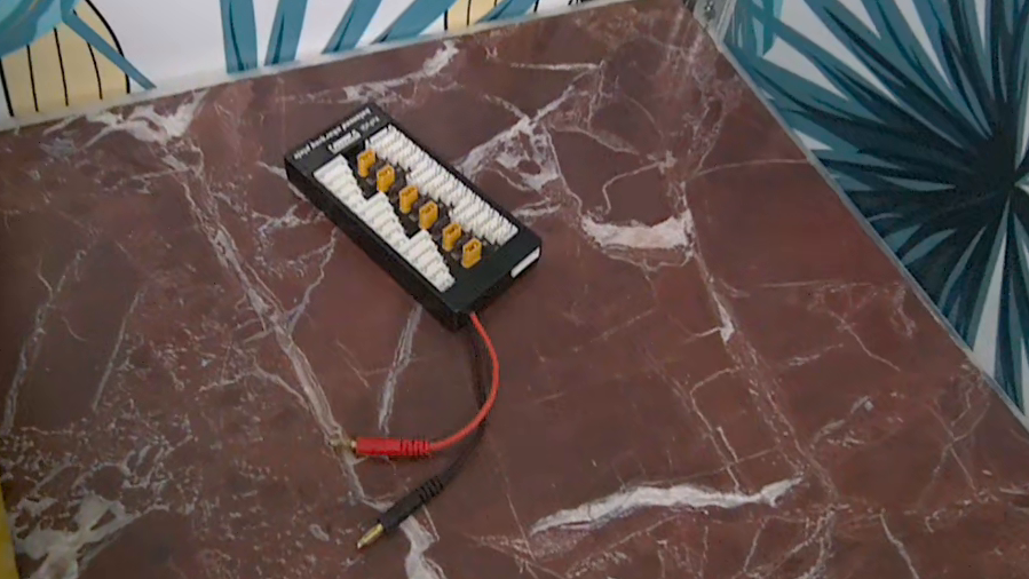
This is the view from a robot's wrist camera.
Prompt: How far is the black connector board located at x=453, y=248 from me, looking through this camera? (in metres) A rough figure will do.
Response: I'd estimate 0.42 metres.

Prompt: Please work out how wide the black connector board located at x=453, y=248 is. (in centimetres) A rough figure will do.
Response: Roughly 7 centimetres.

